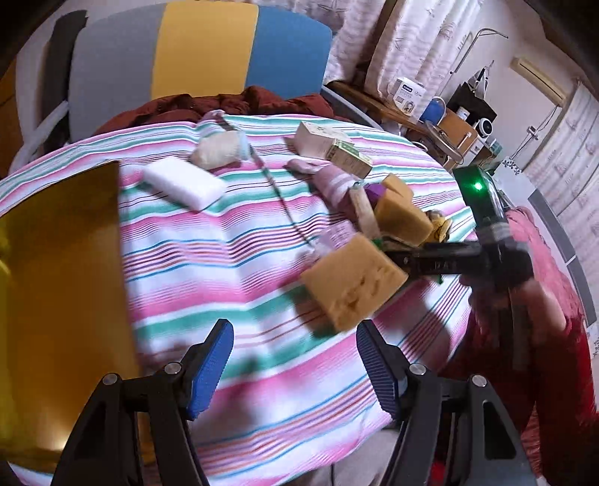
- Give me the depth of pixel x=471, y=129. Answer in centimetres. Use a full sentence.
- The scene depth at pixel x=471, y=129 is 141 centimeters.
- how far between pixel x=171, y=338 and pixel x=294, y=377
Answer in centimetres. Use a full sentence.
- The Euclidean distance from pixel x=171, y=338 to pixel x=294, y=377 measures 10 centimeters.
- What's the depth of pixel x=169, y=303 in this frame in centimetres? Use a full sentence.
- The z-distance from the camera to pixel x=169, y=303 is 17 centimeters.
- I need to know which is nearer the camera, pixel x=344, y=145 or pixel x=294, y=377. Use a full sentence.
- From the camera's viewpoint, the closer of pixel x=344, y=145 and pixel x=294, y=377 is pixel x=294, y=377.
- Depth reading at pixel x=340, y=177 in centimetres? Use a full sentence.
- From the viewpoint of this photo, pixel x=340, y=177 is 29 centimeters away.
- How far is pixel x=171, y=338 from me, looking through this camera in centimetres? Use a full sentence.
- From the lens, pixel x=171, y=338 is about 16 centimeters away.
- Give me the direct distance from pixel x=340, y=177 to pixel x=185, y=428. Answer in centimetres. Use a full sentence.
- The distance of pixel x=340, y=177 from pixel x=185, y=428 is about 30 centimeters.
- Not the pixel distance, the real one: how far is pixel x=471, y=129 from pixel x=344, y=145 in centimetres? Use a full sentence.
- Between pixel x=471, y=129 and pixel x=344, y=145, the distance is 220 centimeters.
